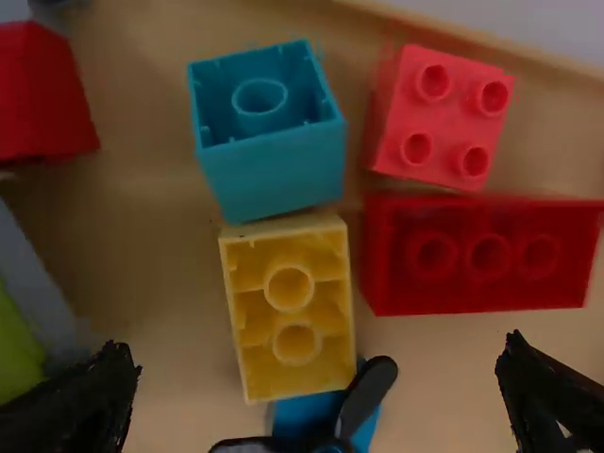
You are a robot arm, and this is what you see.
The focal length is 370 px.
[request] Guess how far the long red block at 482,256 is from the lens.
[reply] 11 centimeters.
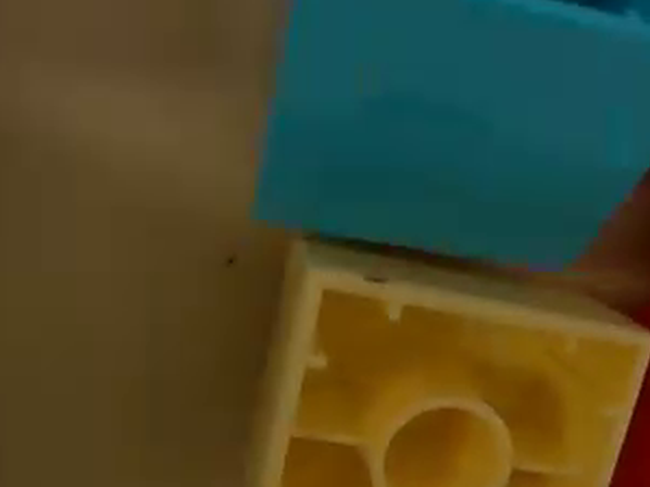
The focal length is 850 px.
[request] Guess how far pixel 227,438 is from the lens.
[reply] 10 centimeters.
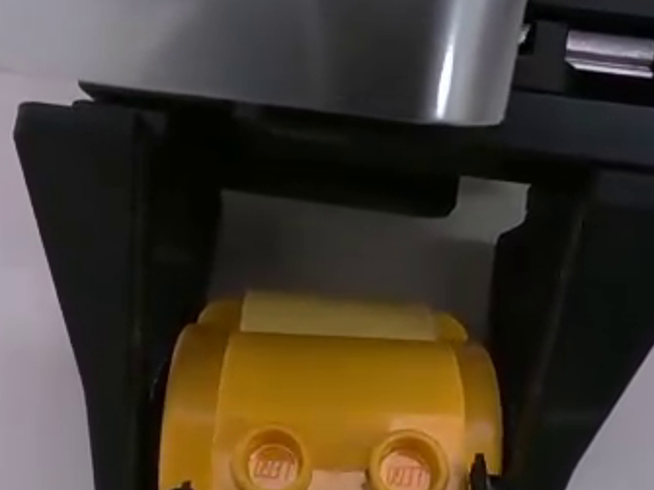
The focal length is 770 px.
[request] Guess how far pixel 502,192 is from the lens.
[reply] 18 centimeters.
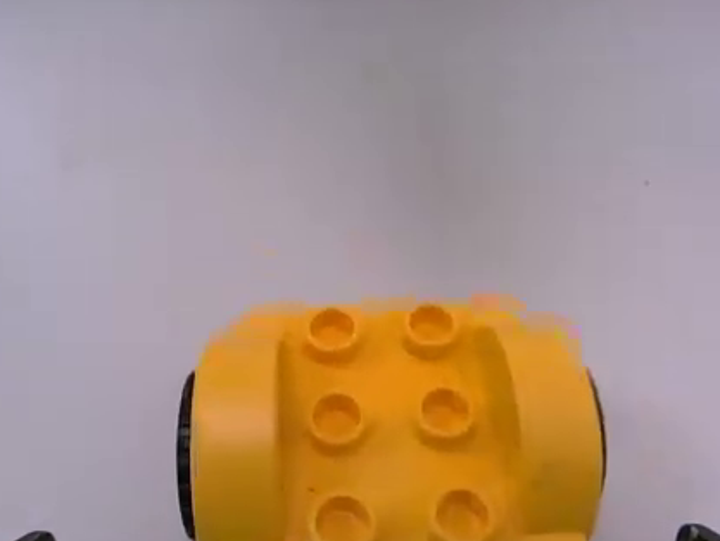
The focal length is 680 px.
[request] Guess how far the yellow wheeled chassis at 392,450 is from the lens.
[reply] 10 centimeters.
